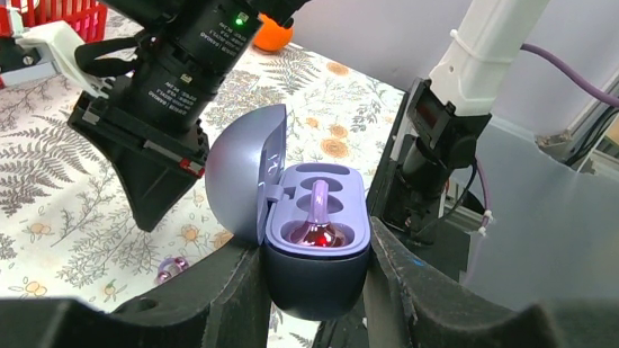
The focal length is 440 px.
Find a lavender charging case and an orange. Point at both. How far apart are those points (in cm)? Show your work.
Lavender charging case: pixel (259, 199), depth ≈ 10.3 cm
Orange: pixel (271, 37), depth ≈ 70.9 cm
Difference across the image ≈ 23.0 cm
Depth difference = 70.9 − 10.3 = 60.6 cm
Straight-line distance = √(difference across the image² + depth difference²) = √(23.0² + 60.6²) = 64.8 cm
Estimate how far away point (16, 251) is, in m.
0.373
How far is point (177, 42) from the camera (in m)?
0.289
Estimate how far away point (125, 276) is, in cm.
38.7
